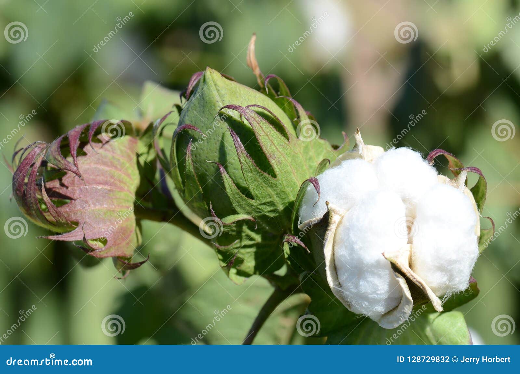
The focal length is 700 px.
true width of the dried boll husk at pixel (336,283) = 0.7 in
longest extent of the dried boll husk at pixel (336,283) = 1.7 in
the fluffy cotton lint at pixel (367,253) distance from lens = 8.6 in
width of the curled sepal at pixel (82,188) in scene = 1.9 in
